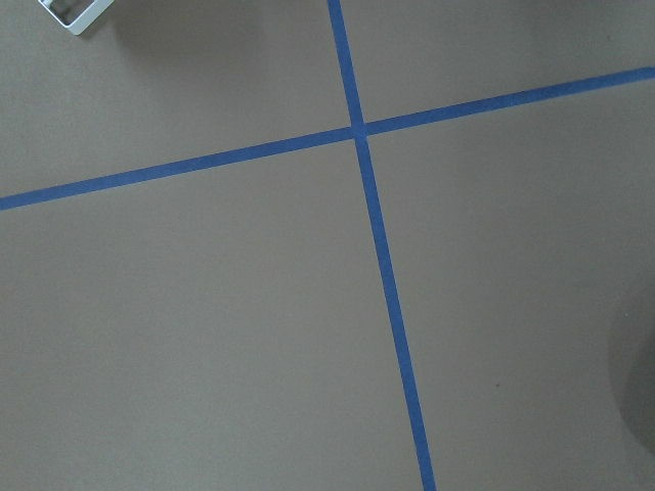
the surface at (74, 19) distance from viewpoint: 37.1 cm
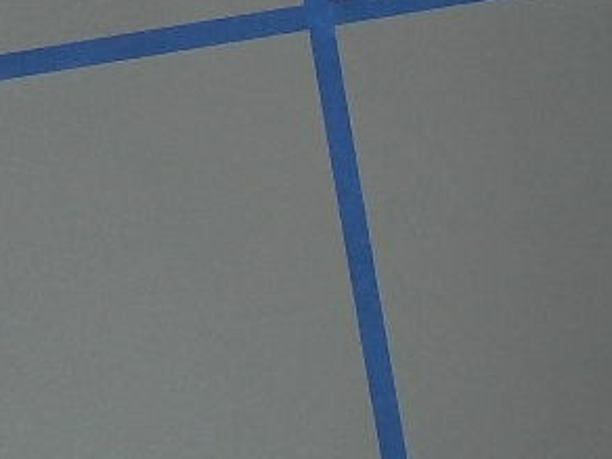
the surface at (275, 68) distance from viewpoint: 37.2 cm
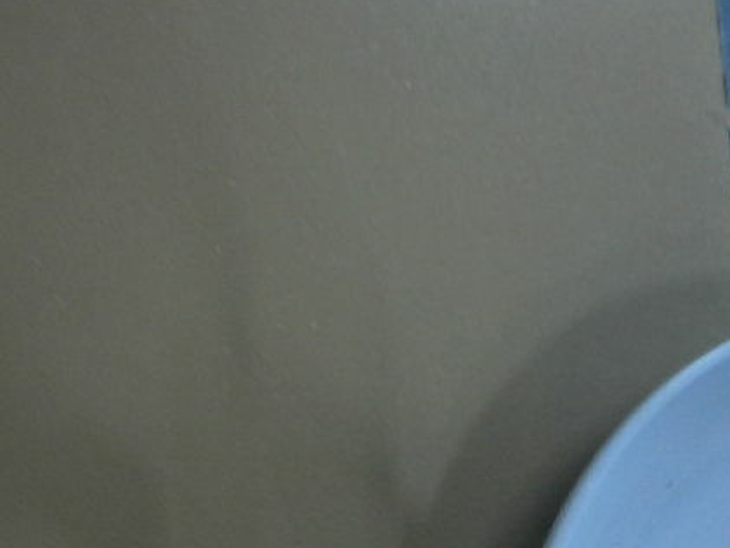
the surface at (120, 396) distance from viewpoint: 18.0 cm
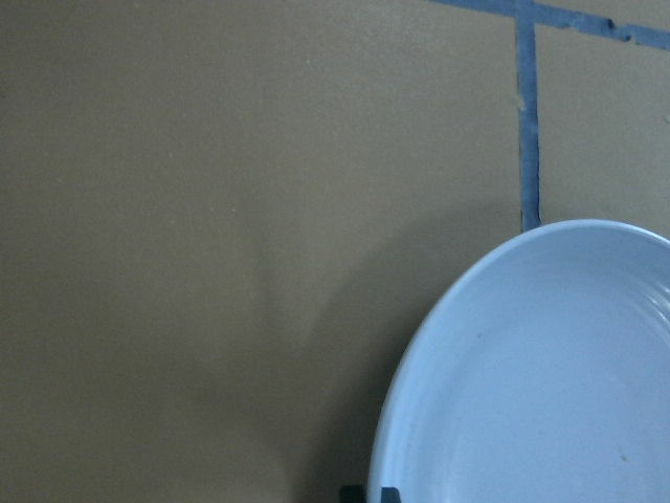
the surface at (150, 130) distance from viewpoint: 16.9 cm
